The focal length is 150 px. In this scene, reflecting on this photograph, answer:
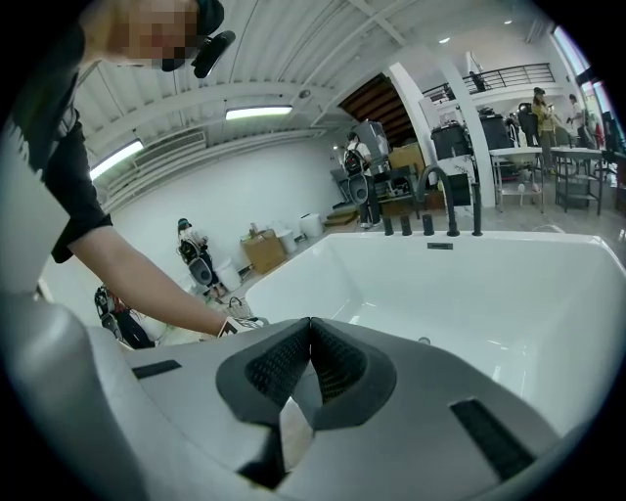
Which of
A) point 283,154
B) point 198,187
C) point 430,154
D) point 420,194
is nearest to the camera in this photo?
point 420,194

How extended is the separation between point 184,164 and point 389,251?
3457 mm

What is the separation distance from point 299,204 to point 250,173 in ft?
4.649

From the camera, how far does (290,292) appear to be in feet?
2.848

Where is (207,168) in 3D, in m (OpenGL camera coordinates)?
(-2.226, 1.665, -2.520)

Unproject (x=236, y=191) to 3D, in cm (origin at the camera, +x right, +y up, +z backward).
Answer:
(-167.6, 122.6, -289.8)

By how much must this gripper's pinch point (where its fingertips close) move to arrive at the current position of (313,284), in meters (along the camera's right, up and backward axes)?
(0.008, -0.184, -0.832)

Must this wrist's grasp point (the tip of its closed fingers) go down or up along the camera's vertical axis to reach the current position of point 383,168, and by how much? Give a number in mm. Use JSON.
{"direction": "up", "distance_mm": 1531}

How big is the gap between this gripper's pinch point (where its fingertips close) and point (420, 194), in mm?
469

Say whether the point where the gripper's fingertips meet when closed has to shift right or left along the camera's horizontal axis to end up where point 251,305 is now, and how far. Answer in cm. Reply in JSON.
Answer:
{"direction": "left", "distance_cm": 32.7}

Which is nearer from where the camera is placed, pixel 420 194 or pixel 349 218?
pixel 420 194

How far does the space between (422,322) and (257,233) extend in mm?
2756

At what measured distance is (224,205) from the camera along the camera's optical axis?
2.789m

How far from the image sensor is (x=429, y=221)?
0.532m

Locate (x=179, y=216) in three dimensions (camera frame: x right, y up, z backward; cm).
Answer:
(-264.0, 61.0, -230.3)

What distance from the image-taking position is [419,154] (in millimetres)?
1982

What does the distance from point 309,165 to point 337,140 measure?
175.8 cm

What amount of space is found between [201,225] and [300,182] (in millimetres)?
2607

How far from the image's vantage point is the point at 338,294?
3.190 feet

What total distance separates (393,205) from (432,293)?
2.539 meters

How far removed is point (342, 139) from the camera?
452.1cm

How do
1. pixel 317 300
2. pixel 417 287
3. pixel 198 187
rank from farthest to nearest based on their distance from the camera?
pixel 198 187
pixel 317 300
pixel 417 287

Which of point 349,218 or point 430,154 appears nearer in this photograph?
point 430,154

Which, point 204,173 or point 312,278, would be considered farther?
point 204,173

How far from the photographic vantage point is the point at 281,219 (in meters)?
3.499

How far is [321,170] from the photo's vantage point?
4082 millimetres

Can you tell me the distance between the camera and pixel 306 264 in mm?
964
